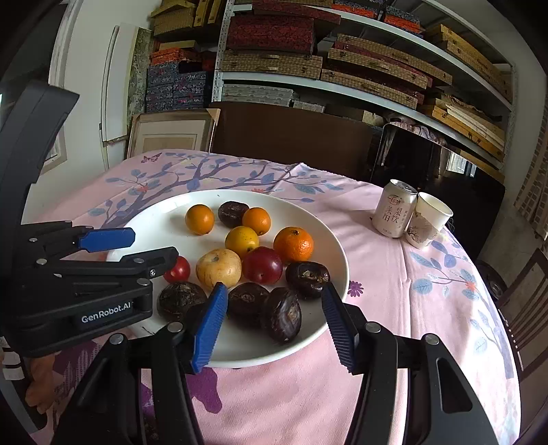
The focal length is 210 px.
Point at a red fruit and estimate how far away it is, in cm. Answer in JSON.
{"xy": [261, 265], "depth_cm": 19.1}
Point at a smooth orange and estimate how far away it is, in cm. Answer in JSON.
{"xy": [294, 243], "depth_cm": 21.9}
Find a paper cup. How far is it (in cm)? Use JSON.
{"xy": [431, 215], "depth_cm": 27.1}
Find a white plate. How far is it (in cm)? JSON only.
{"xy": [158, 226], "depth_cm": 24.6}
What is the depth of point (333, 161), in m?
1.008
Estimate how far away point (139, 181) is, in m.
0.379
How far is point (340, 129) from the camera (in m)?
0.931
